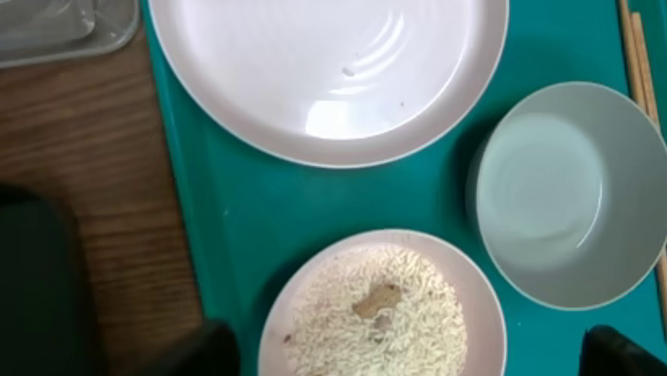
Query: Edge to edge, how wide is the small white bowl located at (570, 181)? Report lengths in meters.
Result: 0.116 meters.
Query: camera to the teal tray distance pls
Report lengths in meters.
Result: 0.280 meters.
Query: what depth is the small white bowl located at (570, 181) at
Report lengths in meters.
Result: 0.324 meters.
